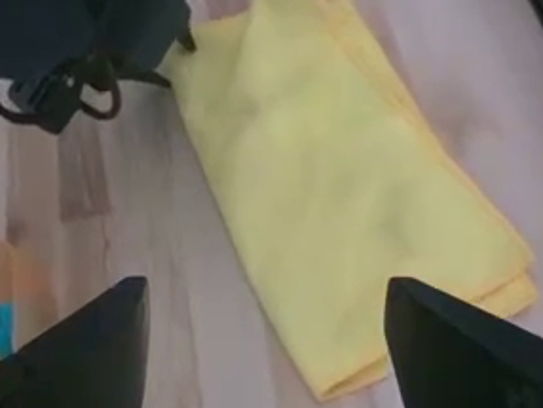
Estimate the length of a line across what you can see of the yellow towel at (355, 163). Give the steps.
Real span ≈ 14.9 cm
Edges: (235, 240), (424, 120)
Span in the image = √((424 - 235)² + (240 - 120)²) = 224 px
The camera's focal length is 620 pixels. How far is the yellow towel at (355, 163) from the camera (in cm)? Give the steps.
Depth = focal length · real span / span in the image = 620 · 14.9 / 224 = 41.2 cm
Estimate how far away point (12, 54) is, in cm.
28.9
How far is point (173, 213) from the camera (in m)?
0.43
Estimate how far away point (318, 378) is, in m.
0.35
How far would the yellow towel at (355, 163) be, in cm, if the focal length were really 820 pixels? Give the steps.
Depth = focal length · real span / span in the image = 820 · 14.9 / 224 = 54.5 cm
